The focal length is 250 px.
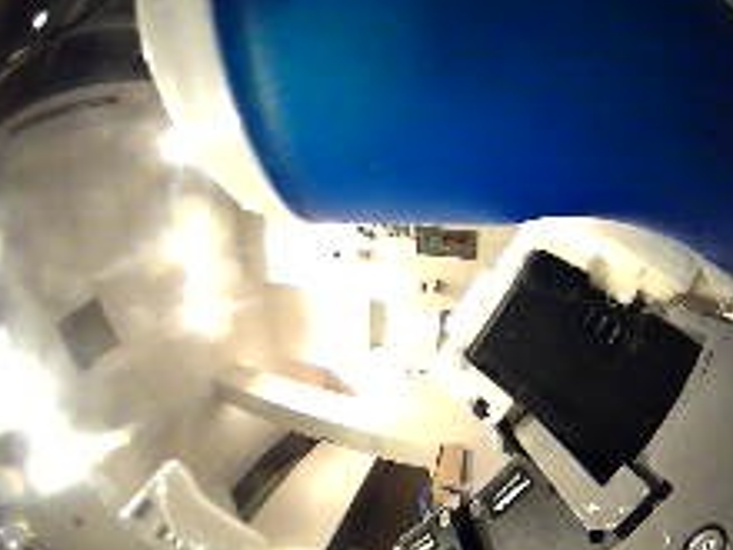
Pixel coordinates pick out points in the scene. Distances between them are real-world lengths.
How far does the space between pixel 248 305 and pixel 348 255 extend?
2.034 m

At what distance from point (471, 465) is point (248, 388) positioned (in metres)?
3.140

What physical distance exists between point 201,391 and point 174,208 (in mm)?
2583

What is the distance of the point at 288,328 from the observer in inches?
169.31

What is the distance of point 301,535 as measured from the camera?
2414 millimetres

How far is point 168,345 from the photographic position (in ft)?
9.136

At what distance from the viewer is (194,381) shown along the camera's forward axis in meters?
3.079

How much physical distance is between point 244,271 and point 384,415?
3092 millimetres

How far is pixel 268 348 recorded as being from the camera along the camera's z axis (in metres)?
4.373

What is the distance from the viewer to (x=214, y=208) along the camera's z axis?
3456mm

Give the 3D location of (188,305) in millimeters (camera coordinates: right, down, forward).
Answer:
(-2468, 341, 3103)

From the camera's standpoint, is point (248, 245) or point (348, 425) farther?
point (248, 245)

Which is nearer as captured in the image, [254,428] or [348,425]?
[348,425]

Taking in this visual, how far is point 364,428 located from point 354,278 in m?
1.901

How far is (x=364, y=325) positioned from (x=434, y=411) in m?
1.586

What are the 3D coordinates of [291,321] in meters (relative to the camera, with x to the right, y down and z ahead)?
(-1.288, 0.770, 4.217)

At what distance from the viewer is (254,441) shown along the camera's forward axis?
3.846m

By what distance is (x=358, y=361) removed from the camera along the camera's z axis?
393.0 cm

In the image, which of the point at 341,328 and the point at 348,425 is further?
the point at 341,328

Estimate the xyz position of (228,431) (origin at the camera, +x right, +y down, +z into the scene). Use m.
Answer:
(-2.359, 2.482, 3.420)

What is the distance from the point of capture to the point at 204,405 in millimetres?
3168
